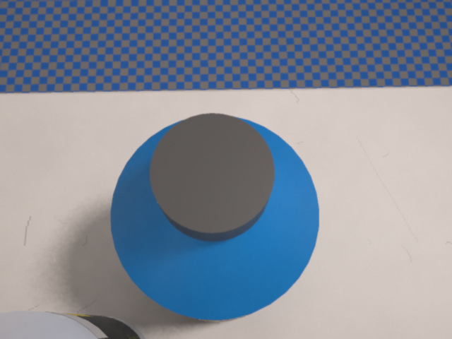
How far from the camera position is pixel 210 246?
13.6 cm

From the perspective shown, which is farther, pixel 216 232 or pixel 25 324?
pixel 25 324

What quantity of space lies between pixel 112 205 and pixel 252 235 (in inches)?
2.05

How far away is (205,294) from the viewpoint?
149 mm

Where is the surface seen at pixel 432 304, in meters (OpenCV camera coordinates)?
(0.105, 0.068, 0.258)

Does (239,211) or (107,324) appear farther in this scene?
(107,324)

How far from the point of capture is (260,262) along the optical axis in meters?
0.145

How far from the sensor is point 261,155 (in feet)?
0.405

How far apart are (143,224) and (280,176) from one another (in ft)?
0.138

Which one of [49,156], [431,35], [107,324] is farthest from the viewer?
[431,35]

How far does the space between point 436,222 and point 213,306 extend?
166 mm

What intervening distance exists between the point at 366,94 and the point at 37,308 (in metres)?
0.211

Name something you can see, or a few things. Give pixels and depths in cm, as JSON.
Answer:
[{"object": "bottle", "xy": [217, 204], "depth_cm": 12.0}]

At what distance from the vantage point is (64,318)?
15.9 cm

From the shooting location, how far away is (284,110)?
28.9cm

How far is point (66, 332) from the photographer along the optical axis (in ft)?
0.480

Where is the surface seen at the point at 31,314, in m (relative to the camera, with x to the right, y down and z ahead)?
(-0.057, 0.042, 0.149)

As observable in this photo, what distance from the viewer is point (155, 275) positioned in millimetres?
151
